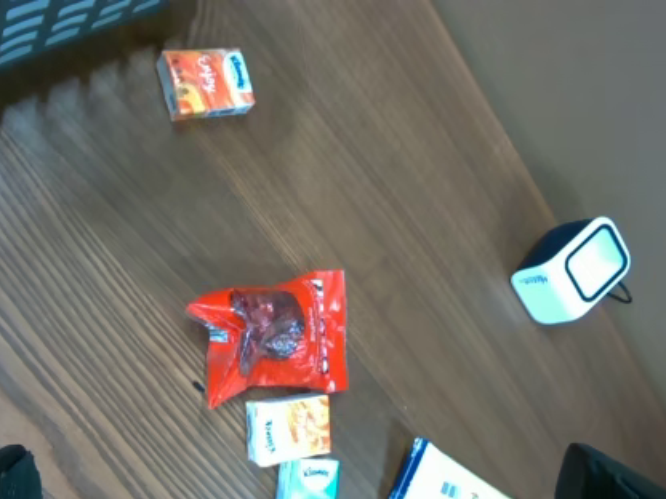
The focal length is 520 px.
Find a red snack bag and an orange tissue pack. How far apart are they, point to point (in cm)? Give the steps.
Red snack bag: at (277, 327), depth ≈ 42.6 cm
Orange tissue pack: at (204, 74), depth ≈ 43.6 cm
Difference in the image plane ≈ 22.1 cm
Depth difference = 43.6 − 42.6 = 1.0 cm
Distance = √(difference in the image plane² + depth difference²) = √(22.1² + 1.0²) = 22.1 cm
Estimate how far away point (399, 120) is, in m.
0.585
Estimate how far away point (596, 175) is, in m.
0.663
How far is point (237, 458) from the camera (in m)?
0.447
